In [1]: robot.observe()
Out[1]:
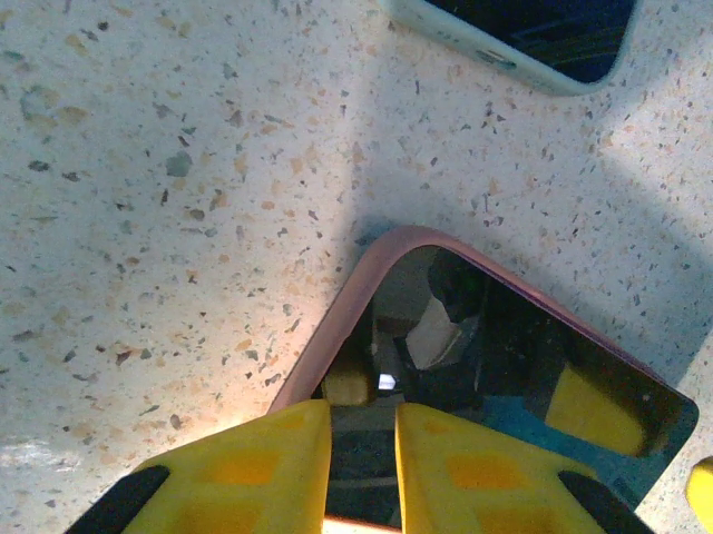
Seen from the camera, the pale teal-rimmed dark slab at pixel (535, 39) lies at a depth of 0.099 m.
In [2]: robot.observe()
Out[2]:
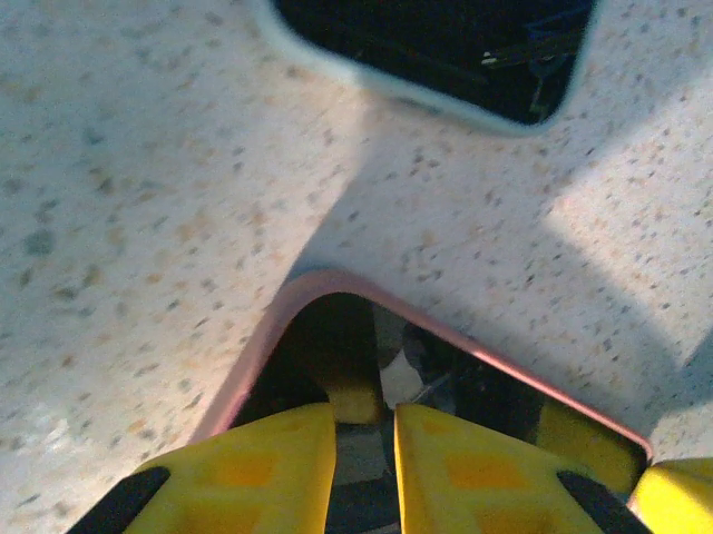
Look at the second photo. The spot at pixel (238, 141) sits 0.082 m from the camera.
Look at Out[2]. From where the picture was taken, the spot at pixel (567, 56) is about 0.094 m away.
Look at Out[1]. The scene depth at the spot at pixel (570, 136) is 0.123 m.
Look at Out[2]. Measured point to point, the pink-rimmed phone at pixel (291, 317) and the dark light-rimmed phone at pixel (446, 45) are 0.062 m apart.
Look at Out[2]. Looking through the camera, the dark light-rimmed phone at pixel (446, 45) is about 0.084 m away.
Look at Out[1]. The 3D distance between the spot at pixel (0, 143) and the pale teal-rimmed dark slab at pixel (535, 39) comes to 0.109 m.
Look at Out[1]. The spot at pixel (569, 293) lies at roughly 0.137 m from the camera.
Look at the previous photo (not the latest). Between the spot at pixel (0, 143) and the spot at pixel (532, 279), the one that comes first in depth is the spot at pixel (0, 143).
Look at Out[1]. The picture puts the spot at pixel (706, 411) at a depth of 0.193 m.
